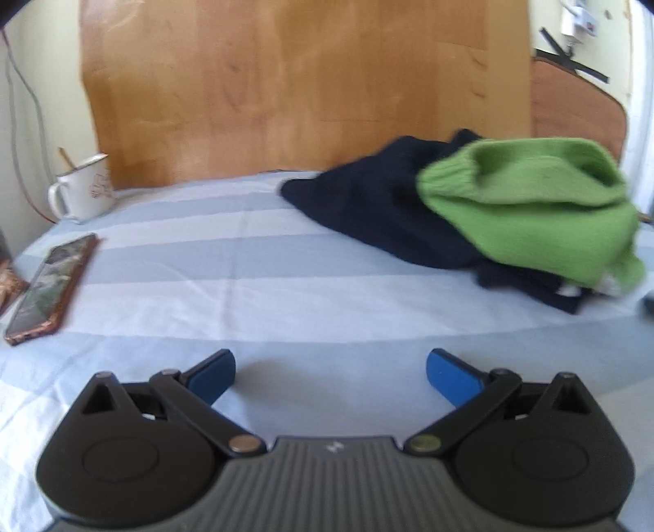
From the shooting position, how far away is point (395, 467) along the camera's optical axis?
0.051 metres

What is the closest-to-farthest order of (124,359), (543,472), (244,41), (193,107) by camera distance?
1. (543,472)
2. (124,359)
3. (244,41)
4. (193,107)

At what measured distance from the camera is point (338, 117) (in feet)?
1.257

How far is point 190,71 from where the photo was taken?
0.317m

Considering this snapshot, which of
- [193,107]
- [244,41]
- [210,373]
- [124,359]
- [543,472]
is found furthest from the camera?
[193,107]

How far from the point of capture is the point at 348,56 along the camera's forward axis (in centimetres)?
33.0

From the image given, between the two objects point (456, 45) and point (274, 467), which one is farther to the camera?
point (456, 45)

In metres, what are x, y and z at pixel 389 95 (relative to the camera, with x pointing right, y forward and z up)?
(0.078, 0.365, 0.259)

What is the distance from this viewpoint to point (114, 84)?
0.299m

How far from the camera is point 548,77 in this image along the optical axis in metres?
0.319

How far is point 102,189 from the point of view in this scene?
338 mm

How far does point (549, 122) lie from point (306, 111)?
15.76 inches

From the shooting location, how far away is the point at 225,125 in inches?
14.83

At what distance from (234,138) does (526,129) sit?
1.488ft

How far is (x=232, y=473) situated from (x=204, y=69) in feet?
1.493

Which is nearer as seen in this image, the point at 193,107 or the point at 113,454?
the point at 113,454

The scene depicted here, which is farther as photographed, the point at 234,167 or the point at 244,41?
the point at 234,167

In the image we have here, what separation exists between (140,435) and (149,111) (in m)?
0.467

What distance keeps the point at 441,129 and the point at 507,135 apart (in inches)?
4.52

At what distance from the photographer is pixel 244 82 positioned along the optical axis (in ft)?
1.122

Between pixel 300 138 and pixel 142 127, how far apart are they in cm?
25.0

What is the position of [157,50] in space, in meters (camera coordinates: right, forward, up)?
(-0.247, 0.284, 0.326)

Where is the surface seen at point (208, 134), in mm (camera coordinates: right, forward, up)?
(-181, 383, 213)
